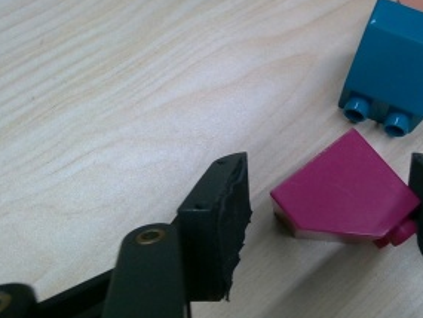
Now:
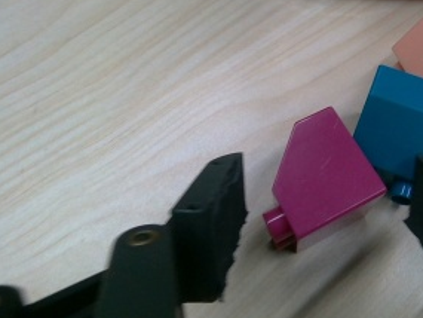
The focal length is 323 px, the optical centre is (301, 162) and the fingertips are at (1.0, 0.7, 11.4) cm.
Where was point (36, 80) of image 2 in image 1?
[41, 13]
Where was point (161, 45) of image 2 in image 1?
out of view
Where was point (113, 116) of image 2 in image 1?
[120, 49]
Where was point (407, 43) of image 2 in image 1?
out of view
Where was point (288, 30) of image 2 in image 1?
out of view
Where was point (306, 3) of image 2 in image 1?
out of view
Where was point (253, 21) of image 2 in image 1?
out of view
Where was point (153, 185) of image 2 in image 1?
[160, 114]
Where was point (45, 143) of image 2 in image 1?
[54, 73]
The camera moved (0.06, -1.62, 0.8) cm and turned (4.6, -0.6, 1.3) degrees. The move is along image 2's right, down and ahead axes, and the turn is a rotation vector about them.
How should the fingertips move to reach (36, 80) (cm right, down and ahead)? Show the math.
In image 1: (41, 13)
Lens distortion: small
With the camera's turn undone = (41, 13) rotated by (-4.6, 0.6, -1.3) degrees = (52, 50)
Parallax in y = 50 − 80 = -30 px
Pixels from centre = 50 − 162 = -112 px
Depth = (focal length × move down − pixels from centre × move ahead) / parallax = (323 × (-1.62) − (-112) × 0.8) / (-30) = (-523.26 − (-89.6)) / (-30) = -433.66 / (-30) = 14.5 cm
Right of the camera = (x − centre x) × depth / focal length = (36 − 301) × 14.5 / 323 = -11.9 cm
Down from the camera = (y − centre y) × depth / focal length = (80 − 162) × 14.5 / 323 = -3.7 cm
Offset = (right, down, depth) − fingertips = (-11.9, -3.7, 14.5) − (1.0, 0.7, 11.4) = (-12.9, -4.4, 3.1) cm
Would the fingertips close on that exact spot? no
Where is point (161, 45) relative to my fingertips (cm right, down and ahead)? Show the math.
In image 1: out of view, so can't triangulate
Depth ≈ 14.9 cm
Right of the camera = (x − centre x) × depth / focal length = (161 − 301) × 14.9 / 323 = -6.5 cm
Down from the camera = (y − centre y) × depth / focal length = (45 − 162) × 14.9 / 323 = -5.4 cm
Offset = (right, down, depth) − fingertips = (-6.5, -5.4, 14.9) − (1.0, 0.7, 11.4) = (-7.5, -6.1, 3.5) cm
Would the fingertips close on that exact spot? no
